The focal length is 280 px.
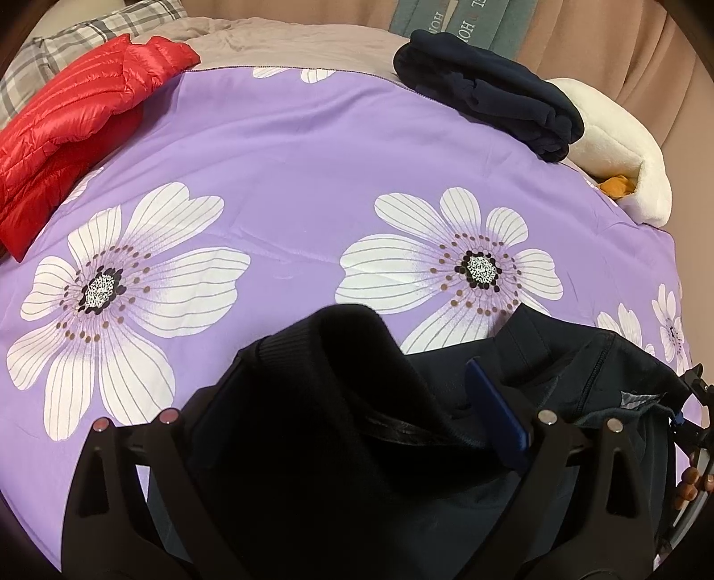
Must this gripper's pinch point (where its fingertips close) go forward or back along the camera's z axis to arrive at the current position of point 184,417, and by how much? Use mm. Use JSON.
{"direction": "back", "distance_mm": 63}

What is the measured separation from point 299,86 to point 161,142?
0.202 m

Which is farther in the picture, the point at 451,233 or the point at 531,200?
the point at 531,200

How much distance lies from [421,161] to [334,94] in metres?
0.149

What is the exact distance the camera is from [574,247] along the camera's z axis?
1.021 feet

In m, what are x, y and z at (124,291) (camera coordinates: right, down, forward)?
(-0.180, 0.006, 0.156)

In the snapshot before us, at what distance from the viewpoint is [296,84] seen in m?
0.295

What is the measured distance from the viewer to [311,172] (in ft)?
0.884

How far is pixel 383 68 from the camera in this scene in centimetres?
40.3

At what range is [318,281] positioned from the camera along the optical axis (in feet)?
0.648

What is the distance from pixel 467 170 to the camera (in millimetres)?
329

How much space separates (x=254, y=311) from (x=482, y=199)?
0.295 m

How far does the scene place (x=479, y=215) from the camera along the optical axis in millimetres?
289

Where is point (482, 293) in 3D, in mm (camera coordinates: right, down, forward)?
(109, 9, 222)

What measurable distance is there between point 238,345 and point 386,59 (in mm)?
669

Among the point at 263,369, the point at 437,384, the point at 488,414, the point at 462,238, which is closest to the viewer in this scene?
the point at 488,414

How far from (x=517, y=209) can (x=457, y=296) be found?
0.207 meters

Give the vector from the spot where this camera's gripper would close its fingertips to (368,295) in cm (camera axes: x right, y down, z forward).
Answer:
(0.8, -2.7, 6.9)

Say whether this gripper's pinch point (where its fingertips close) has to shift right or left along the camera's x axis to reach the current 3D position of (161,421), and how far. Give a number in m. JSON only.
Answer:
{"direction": "left", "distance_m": 0.062}

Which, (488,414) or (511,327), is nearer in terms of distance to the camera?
(488,414)

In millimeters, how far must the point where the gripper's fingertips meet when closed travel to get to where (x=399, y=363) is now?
24

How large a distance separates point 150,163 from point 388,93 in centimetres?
32.3

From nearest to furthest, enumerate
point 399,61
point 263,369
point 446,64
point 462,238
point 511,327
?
point 263,369, point 511,327, point 462,238, point 446,64, point 399,61

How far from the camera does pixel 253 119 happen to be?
0.939 ft

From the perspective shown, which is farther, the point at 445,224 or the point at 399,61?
the point at 399,61

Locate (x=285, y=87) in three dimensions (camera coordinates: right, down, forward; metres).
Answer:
(-0.097, -0.267, 0.294)

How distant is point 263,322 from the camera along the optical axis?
0.171m
